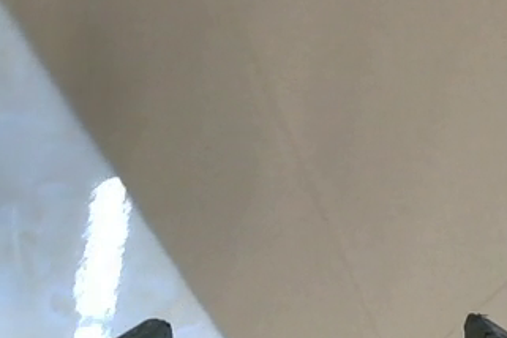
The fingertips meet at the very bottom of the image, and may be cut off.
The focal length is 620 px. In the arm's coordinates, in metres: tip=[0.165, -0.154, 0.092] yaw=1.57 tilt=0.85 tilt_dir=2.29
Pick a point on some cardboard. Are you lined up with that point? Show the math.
Cardboard: pixel (343, 78)
Spot straight below the gripper: (160, 245)
Offset right in the image ~ 0.079 m
Offset up in the image ~ 0.050 m
Image right, in the arm's axes = (cos(yaw), sin(yaw)) = (cos(1.57), sin(1.57)) = (0.001, 1.000)
Image up, in the arm's axes = (-sin(yaw), cos(yaw)) = (-1.000, 0.001)
Move = offset right * image right + offset up * image up = 0.079 * (0.001, 1.000) + 0.050 * (-1.000, 0.001) = (-0.050, 0.079) m
Goal = tip + move = (0.165, -0.154) + (-0.050, 0.079) = (0.115, -0.075) m
Length of the move = sqrt((-0.050)**2 + 0.079**2) = 0.093 m
Lined up (within 0.02 m)? 0.093 >= 0.02, so no
